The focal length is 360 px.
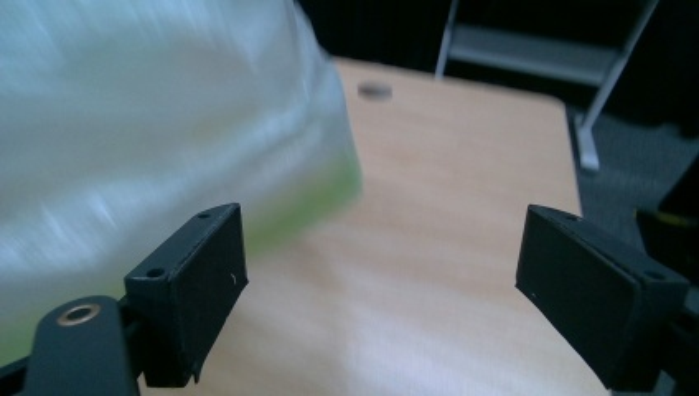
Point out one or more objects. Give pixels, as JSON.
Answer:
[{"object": "plastic bag", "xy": [149, 124]}]

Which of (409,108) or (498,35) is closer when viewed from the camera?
(409,108)

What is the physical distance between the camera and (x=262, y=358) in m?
0.216

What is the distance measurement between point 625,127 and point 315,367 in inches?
88.63

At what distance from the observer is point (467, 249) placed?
11.02 inches

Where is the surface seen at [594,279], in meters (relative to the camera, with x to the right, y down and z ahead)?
(0.048, 0.016, 0.069)

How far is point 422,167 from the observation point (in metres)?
0.361

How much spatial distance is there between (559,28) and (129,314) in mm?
1923

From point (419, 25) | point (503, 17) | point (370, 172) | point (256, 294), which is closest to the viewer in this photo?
point (256, 294)

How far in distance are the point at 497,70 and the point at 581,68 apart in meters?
0.390

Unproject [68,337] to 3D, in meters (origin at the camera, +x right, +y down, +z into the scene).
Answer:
(-0.042, 0.021, 0.053)

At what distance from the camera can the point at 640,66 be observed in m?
1.589

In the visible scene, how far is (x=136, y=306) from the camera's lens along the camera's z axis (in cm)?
6.2

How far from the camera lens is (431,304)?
9.52 inches

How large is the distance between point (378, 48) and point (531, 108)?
68.72 inches

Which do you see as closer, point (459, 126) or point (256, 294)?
point (256, 294)

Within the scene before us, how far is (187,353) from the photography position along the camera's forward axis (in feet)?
0.216

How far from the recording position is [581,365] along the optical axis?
212 mm
